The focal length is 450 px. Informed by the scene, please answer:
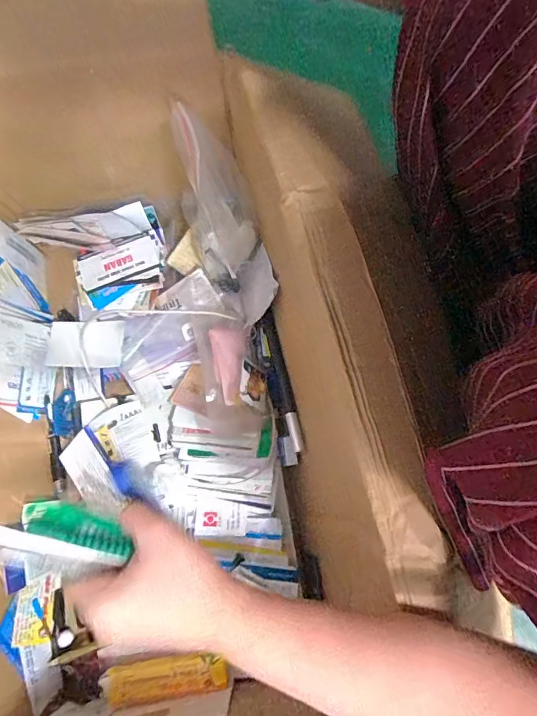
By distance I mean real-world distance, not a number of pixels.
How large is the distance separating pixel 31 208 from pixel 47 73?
0.18 metres

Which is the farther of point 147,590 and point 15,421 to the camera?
point 15,421

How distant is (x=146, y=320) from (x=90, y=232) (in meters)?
0.11

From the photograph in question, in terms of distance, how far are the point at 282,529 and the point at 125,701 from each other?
0.686 ft

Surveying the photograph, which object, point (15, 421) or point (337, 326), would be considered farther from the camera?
point (15, 421)

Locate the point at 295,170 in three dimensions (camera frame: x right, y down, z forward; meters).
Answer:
(0.019, -0.131, 0.313)

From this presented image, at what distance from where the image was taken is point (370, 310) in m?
0.30

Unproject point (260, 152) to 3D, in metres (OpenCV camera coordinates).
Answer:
(-0.006, -0.160, 0.349)

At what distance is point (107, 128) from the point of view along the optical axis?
386mm

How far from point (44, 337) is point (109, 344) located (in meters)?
0.07

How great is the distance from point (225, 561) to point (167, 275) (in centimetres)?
31.3

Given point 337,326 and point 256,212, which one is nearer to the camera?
point 337,326

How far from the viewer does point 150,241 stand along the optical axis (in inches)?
20.68

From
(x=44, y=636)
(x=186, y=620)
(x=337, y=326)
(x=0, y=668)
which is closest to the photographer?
(x=186, y=620)

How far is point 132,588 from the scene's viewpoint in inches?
10.04

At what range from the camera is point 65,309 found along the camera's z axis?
1.751 ft

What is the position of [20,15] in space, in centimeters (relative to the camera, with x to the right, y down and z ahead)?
(-18.3, -25.3, 33.0)

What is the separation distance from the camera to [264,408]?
1.530ft

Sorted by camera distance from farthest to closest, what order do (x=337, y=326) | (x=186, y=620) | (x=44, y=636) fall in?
1. (x=44, y=636)
2. (x=337, y=326)
3. (x=186, y=620)

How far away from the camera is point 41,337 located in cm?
49.5

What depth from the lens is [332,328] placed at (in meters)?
0.29

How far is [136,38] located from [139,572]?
37.0 cm

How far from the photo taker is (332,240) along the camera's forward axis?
0.998 ft
